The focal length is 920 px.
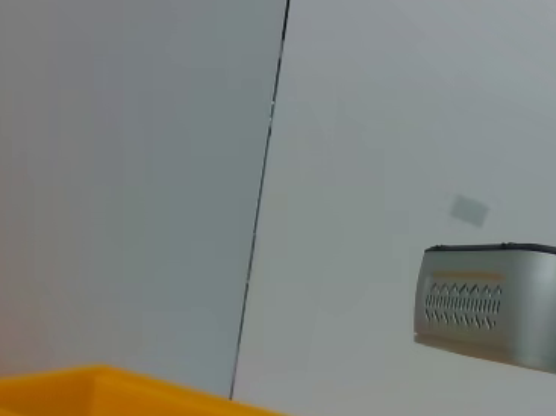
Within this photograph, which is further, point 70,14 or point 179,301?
point 179,301

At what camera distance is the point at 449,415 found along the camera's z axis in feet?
2.670

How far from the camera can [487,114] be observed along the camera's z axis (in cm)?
80.9

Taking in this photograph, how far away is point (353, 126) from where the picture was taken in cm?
85.2

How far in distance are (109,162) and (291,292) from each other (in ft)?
0.921

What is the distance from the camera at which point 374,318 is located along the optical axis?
0.840m

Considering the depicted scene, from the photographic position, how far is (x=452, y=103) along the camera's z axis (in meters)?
0.820

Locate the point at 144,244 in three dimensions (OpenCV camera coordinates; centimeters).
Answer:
(-10.2, 2.8, 70.4)

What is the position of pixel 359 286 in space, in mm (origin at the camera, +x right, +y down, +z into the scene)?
(75, 73, 846)

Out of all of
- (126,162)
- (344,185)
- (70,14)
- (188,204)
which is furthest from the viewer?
(344,185)

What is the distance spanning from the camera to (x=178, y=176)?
2.414 feet

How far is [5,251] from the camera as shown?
561 mm

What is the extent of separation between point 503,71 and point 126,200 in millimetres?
350

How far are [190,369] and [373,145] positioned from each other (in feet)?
0.857

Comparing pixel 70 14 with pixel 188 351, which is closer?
pixel 70 14

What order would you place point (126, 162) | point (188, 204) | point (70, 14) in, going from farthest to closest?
point (188, 204), point (126, 162), point (70, 14)

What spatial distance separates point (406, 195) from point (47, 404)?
1.310 feet

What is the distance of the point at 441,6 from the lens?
0.826 metres

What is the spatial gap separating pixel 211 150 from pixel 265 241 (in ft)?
0.444

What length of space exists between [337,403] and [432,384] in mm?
92

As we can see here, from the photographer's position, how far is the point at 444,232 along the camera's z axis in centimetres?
81.9

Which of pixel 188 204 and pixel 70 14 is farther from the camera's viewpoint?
pixel 188 204

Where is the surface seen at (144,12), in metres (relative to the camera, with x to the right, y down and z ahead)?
(-0.094, -0.138, 0.663)
